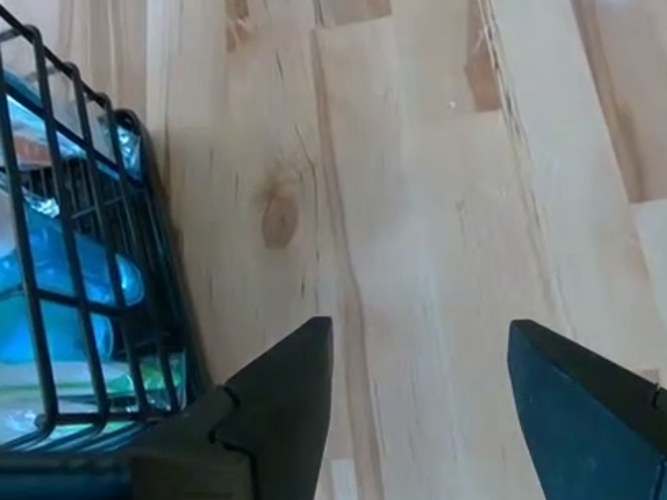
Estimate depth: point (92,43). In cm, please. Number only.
30.1
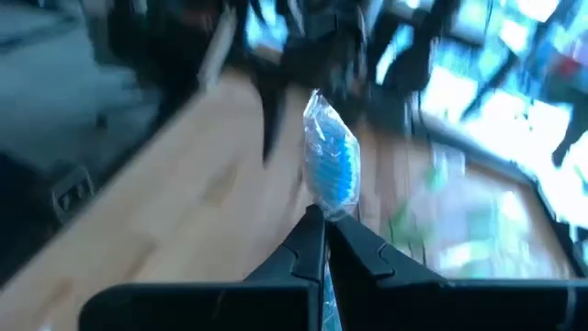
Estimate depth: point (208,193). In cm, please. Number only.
40.4
